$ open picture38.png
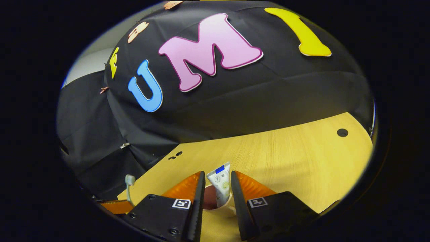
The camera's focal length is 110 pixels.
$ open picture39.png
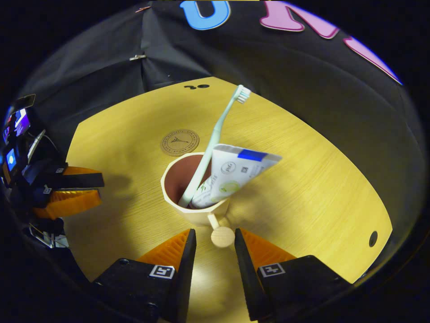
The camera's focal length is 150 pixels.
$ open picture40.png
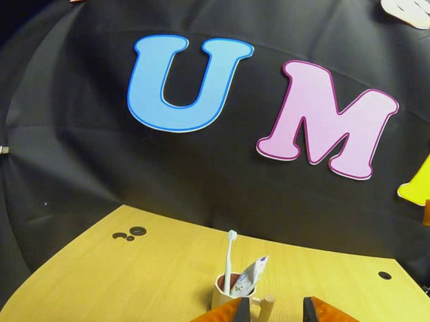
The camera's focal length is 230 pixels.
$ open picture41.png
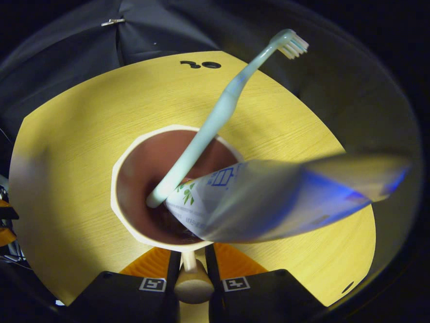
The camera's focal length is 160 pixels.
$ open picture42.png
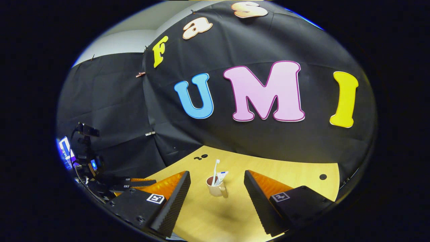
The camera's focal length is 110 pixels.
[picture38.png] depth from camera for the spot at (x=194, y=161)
18.8 in
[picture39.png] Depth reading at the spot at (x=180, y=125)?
14.2 in
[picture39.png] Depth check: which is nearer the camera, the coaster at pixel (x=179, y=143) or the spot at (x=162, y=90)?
The coaster at pixel (x=179, y=143)
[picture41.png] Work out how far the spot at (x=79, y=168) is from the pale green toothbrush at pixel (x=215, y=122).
9.1 in
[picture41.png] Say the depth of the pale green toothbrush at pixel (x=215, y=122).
3.7 in
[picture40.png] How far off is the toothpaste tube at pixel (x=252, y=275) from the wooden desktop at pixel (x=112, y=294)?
12.2 in
